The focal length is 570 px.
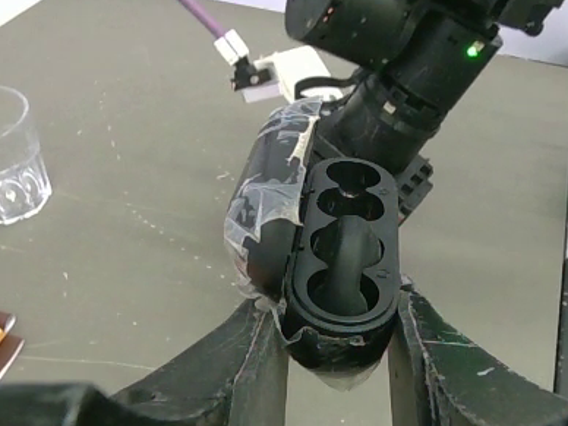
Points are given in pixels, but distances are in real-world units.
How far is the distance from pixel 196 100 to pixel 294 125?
20.70 inches

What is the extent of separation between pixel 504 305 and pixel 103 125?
0.428m

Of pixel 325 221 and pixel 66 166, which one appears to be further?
pixel 66 166

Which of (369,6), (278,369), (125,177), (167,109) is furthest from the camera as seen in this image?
(167,109)

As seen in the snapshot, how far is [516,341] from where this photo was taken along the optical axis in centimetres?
40.5

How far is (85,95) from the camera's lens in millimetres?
644

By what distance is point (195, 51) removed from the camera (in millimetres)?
705

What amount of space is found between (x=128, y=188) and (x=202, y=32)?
29.1cm

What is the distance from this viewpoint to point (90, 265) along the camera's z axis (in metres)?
0.471

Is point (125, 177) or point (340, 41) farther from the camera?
point (125, 177)

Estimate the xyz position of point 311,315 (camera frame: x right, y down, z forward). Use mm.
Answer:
(5, 19, 108)

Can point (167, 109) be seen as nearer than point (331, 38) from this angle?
No

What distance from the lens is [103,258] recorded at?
47.6 cm

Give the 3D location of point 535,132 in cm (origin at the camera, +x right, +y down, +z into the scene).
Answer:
(26.3, -8.5, 57.9)

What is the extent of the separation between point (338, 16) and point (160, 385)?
239mm

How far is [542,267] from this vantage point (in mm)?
454

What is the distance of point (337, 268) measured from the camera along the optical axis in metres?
0.117

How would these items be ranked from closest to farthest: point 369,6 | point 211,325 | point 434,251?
1. point 369,6
2. point 211,325
3. point 434,251

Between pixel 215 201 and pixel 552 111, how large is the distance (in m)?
0.378

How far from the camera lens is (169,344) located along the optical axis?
0.416 meters

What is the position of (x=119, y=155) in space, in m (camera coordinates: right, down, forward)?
(-0.158, -0.055, 0.569)

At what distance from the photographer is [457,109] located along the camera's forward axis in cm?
61.1

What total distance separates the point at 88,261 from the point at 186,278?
0.083m
